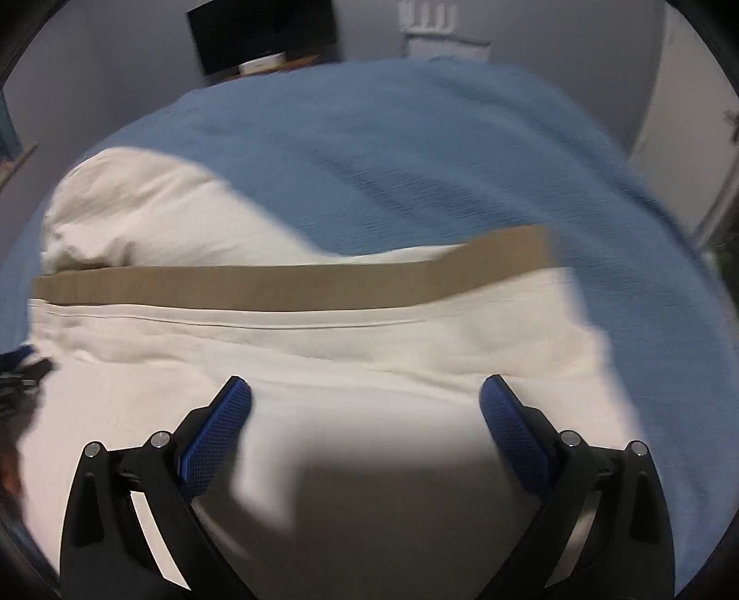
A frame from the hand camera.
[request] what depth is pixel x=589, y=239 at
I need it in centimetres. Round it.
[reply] Approximately 17 centimetres.
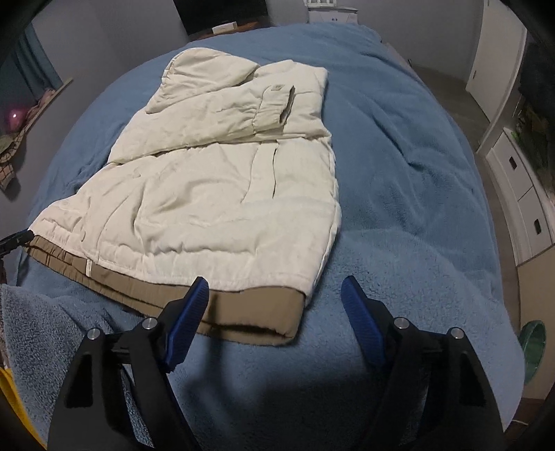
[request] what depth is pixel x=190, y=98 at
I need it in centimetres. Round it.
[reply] Approximately 40 centimetres.
